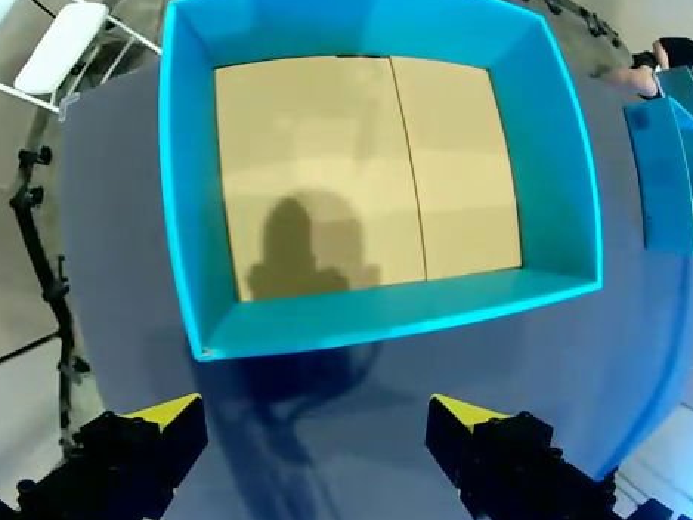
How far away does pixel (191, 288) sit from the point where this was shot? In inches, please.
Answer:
7.5
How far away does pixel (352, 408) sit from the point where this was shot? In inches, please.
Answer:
14.0
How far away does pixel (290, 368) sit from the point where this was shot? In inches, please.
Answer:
13.4
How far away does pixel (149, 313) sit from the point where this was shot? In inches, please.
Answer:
12.3
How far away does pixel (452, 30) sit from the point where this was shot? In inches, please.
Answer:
10.5
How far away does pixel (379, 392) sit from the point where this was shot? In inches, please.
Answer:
14.1
